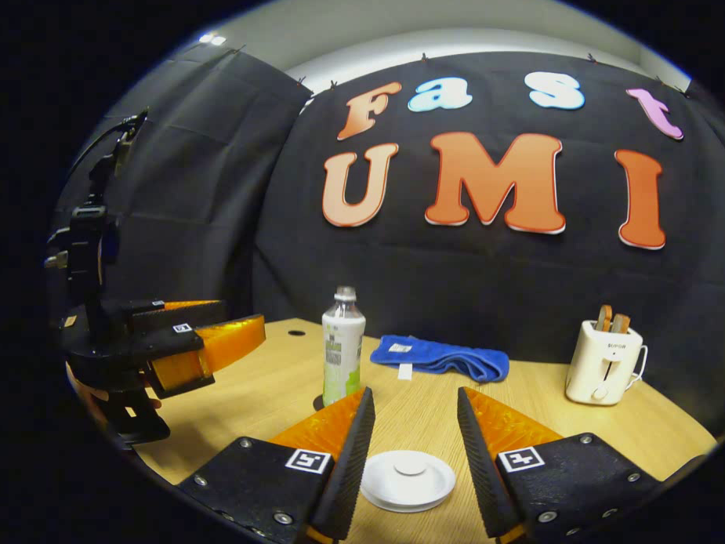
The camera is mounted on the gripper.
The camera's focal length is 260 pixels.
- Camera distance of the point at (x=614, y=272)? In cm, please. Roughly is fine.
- ~35 cm
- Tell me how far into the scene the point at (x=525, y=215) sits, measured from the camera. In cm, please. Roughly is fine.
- ~49 cm
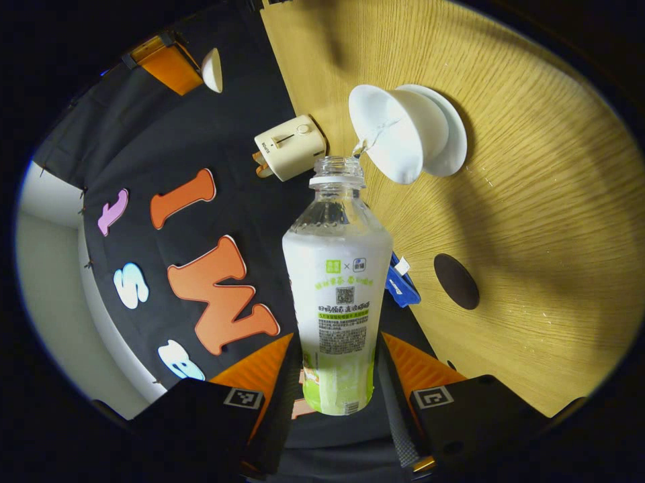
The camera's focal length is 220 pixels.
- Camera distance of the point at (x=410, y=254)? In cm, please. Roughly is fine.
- ~35 cm
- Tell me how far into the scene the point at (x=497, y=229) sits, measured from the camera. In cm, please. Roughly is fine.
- ~12 cm
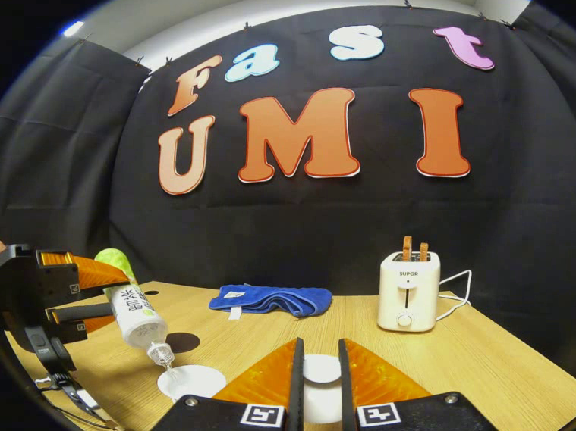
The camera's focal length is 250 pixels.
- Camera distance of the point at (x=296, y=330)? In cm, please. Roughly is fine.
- ~46 cm
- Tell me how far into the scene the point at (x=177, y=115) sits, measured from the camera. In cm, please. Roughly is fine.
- ~87 cm
